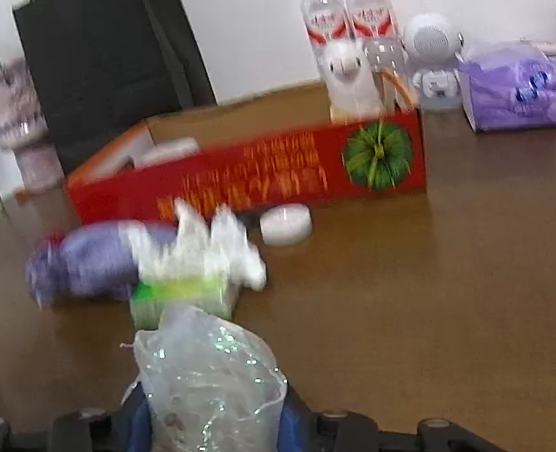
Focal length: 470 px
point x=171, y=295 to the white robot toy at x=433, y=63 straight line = 48.3 centimeters
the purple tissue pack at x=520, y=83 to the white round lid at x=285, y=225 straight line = 33.1 centimeters
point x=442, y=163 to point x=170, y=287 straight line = 28.0 centimeters
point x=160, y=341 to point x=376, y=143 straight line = 27.3 centimeters
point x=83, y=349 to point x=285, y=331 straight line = 13.6 centimeters
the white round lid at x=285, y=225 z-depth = 35.1 centimeters
